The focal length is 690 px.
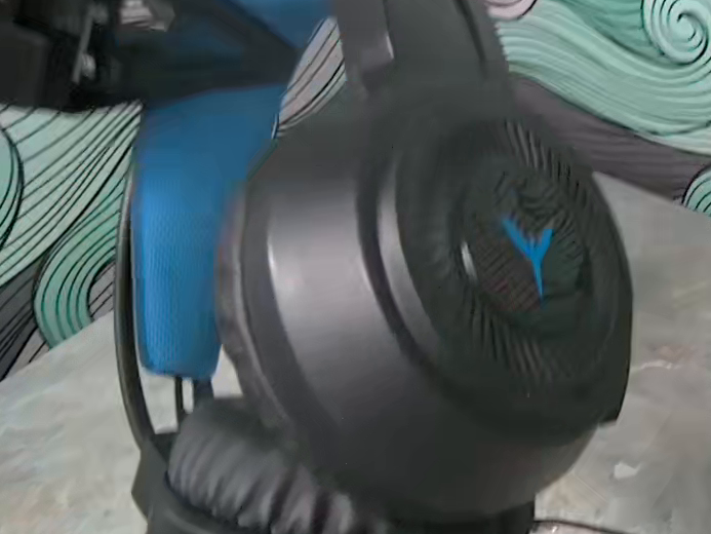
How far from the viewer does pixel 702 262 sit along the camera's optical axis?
2.121 feet

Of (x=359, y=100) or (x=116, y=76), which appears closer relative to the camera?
(x=359, y=100)

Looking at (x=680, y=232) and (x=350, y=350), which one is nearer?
(x=350, y=350)

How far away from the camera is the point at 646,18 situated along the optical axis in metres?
0.669

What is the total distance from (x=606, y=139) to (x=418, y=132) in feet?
2.366

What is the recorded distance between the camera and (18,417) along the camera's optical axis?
0.773 metres

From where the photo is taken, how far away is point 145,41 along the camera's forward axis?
27.7cm

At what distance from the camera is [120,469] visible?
2.243 ft

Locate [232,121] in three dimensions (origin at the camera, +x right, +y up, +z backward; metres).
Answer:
(-0.043, 0.053, -0.296)

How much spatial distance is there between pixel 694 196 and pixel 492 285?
0.686m

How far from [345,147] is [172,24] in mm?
154

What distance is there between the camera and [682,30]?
0.641m

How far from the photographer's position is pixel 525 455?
0.144 metres

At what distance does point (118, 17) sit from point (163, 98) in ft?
0.101

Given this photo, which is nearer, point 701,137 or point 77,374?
point 701,137

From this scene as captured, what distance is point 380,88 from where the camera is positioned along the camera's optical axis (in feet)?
0.527

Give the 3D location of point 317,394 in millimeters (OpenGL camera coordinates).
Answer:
(-5, -23, -143)

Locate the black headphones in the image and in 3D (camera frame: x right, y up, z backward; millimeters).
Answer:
(443, 294), at (18, -5, -137)
